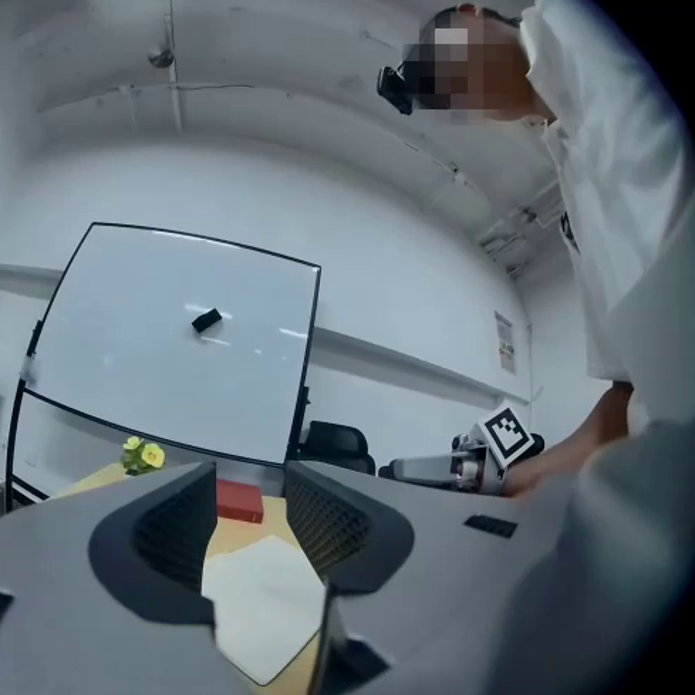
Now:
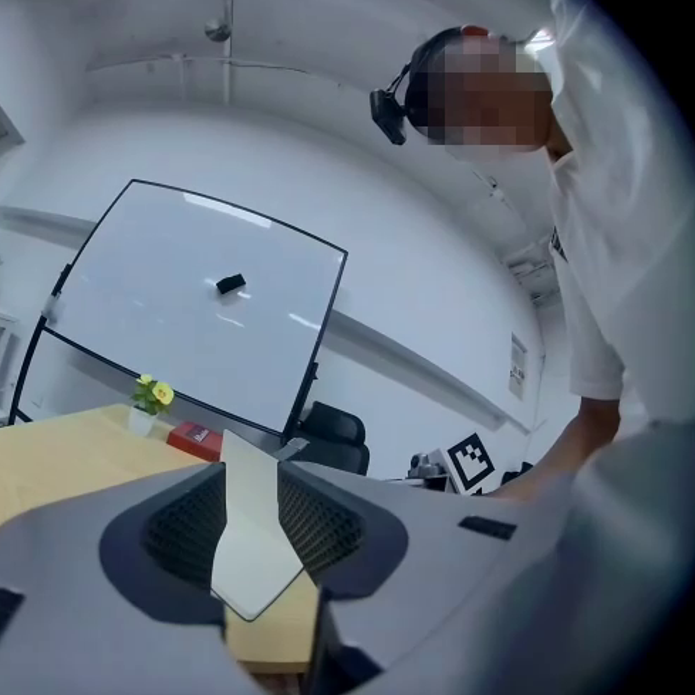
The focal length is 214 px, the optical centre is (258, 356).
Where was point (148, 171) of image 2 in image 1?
[108, 211]
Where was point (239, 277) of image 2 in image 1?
[214, 313]
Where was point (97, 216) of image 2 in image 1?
[62, 264]
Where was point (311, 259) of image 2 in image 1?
[285, 279]
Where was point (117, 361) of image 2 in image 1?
[101, 417]
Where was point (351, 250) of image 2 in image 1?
[324, 264]
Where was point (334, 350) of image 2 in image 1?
[322, 365]
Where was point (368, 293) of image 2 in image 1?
[347, 303]
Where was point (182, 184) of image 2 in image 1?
[144, 221]
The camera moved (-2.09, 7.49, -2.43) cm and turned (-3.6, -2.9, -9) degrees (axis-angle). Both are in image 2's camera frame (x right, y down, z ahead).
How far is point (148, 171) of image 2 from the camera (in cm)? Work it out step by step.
Match in image 1: (108, 211)
Lens distortion: too large to triangulate
Depth by eye ≈ 111.1 cm
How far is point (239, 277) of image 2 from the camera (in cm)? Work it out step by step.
Match in image 1: (214, 313)
Lens distortion: small
With the camera's turn undone = (214, 313) rotated by (3.6, 2.9, 9) degrees = (233, 294)
Shift in y = 294 - 277 = 17 px
Pixels from centre = 294 - 356 = -62 px
Depth = (focal length · move down - pixels from centre · move ahead) / shift = (214 · 7.49 - (-62) · (-2.43)) / 17 = (1602.86 - 150.66) / 17 = 1452.2 / 17 = 85.4 cm
